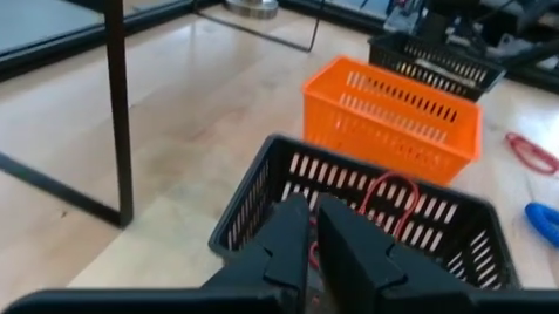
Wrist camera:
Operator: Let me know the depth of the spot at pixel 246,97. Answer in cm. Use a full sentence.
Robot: The estimated depth of the spot at pixel 246,97 from the camera is 41.8 centimeters.
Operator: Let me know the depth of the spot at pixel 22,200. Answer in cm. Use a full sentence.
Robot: The estimated depth of the spot at pixel 22,200 from the camera is 25.0 centimeters.
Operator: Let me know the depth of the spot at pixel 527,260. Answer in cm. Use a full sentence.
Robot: The estimated depth of the spot at pixel 527,260 from the camera is 29.8 centimeters.
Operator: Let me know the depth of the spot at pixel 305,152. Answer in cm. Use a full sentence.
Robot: The estimated depth of the spot at pixel 305,152 from the camera is 26.6 centimeters.
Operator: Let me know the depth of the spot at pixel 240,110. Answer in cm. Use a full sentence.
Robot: The estimated depth of the spot at pixel 240,110 from the camera is 39.5 centimeters.
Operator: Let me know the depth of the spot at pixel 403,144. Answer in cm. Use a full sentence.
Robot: The estimated depth of the spot at pixel 403,144 from the camera is 31.1 centimeters.
